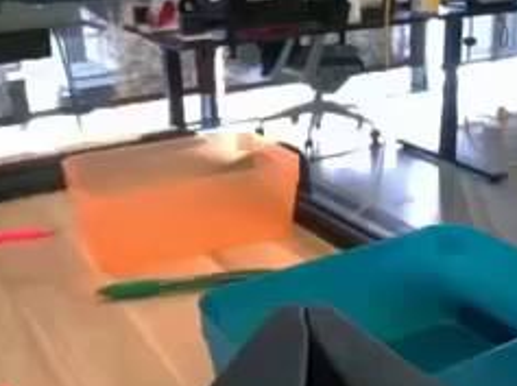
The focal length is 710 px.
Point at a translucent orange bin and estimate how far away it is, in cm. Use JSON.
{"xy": [182, 197], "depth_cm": 55.6}
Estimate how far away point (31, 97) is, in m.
3.643
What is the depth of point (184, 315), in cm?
48.7
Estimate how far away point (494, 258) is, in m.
0.417
